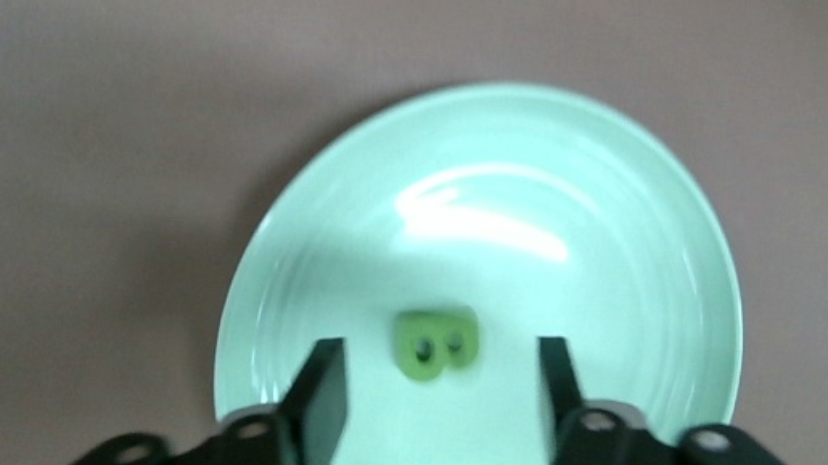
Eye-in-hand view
Camera frame vertical offset sign from the gripper's centerline for the green plate seen at (512, 209): Up
sideways offset of the green plate seen at (512, 209) from fingertips: Right 23mm
the green plate seen at (512, 209) depth along approach from fingertips: 76mm
